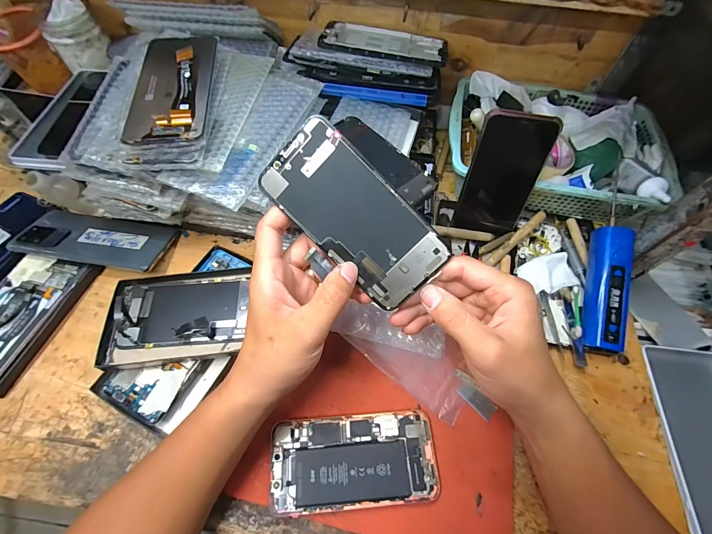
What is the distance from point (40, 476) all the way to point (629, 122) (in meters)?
0.746

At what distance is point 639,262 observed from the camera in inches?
14.07

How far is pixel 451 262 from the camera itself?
9.93 inches

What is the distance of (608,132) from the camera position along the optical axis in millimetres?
411

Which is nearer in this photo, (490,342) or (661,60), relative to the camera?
(490,342)

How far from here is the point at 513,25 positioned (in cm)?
41.0

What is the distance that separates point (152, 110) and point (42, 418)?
0.995ft

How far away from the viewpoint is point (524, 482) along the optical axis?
30.5 cm

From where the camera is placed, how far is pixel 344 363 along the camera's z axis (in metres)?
0.350

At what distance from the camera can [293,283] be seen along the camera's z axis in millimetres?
267

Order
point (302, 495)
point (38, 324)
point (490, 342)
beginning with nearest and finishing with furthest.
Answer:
point (490, 342), point (302, 495), point (38, 324)

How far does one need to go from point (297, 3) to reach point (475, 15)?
0.739 ft

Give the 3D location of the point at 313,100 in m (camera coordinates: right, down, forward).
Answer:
(-0.048, -0.189, 0.383)

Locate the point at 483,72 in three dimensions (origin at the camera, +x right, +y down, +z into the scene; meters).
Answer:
(0.174, -0.265, 0.460)

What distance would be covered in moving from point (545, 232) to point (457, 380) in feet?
0.776

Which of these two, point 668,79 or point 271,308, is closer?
point 271,308

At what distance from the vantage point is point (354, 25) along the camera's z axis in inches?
17.33

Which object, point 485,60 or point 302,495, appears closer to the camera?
point 302,495

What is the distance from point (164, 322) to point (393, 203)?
26.9 centimetres

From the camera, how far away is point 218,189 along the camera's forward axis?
30.9 centimetres

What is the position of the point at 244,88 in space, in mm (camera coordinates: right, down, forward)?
(-118, -189, 357)

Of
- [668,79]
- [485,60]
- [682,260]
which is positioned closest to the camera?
[485,60]

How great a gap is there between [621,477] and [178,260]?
466 mm
